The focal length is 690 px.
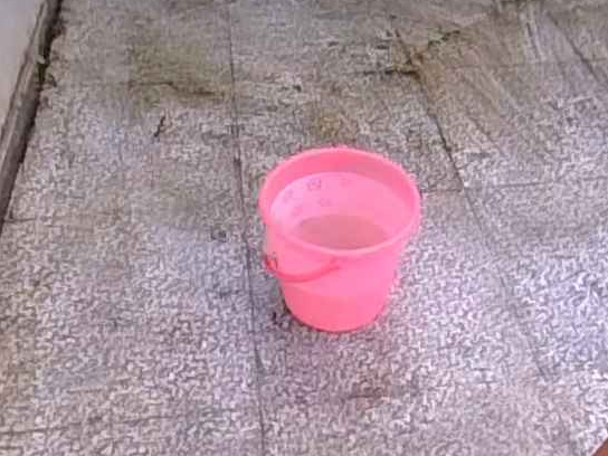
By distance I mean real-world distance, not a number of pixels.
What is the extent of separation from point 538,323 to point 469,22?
151.5 cm

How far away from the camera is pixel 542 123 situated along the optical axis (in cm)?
209.8

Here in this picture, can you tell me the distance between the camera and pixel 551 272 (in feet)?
5.43

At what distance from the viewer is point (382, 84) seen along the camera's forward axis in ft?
7.45

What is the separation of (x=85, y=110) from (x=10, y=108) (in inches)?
10.37

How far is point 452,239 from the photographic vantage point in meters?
1.73

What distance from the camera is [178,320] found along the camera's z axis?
1.53 m

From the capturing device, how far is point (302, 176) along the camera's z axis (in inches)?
58.98

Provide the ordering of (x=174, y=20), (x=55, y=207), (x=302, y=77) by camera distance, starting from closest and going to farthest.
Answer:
(x=55, y=207) → (x=302, y=77) → (x=174, y=20)

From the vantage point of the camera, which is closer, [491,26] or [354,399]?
[354,399]

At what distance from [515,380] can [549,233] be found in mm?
485

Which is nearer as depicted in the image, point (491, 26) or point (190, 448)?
point (190, 448)

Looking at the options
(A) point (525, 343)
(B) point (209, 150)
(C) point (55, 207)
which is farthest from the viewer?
(B) point (209, 150)

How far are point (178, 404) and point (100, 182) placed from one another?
2.377 ft

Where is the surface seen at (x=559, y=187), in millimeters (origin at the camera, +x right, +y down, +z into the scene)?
(710, -114, 1879)

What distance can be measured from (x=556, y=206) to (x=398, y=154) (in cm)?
46.5

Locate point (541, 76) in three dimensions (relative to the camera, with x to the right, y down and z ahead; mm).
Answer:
(810, -517, 2310)

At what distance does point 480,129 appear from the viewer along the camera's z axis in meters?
2.09

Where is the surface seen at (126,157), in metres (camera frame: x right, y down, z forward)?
(-0.489, -0.196, 1.926)

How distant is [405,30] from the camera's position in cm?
256.5

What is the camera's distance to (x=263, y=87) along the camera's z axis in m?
2.23

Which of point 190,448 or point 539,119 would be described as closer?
point 190,448

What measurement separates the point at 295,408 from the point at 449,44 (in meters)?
1.63
